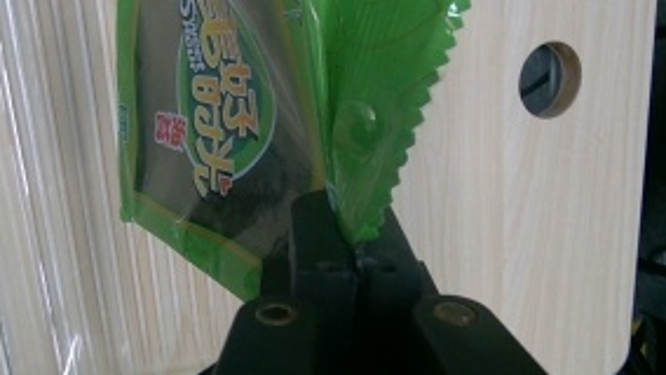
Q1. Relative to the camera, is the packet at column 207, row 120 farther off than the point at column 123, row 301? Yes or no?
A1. no

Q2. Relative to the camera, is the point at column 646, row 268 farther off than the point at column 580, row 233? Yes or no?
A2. yes

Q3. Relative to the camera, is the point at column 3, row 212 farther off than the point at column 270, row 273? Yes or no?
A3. yes

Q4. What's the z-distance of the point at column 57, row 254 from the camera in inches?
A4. Approximately 10.4 inches.

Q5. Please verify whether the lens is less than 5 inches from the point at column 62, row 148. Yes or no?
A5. no

